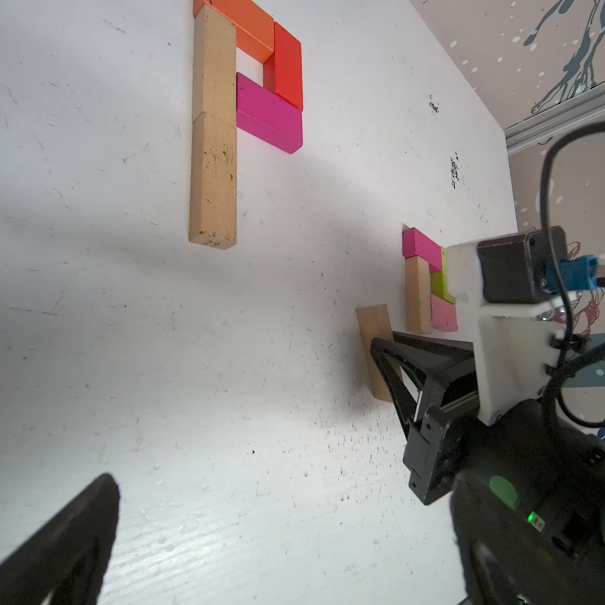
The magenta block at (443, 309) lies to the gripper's right.
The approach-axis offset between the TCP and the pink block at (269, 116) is 210 millimeters.
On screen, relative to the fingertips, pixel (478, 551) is lower.
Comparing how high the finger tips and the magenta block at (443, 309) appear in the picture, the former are lower.
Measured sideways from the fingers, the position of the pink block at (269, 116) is 9 millimeters to the left.
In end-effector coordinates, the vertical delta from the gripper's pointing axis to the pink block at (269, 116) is 85 millimeters up.
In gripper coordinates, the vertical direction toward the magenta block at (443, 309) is down.
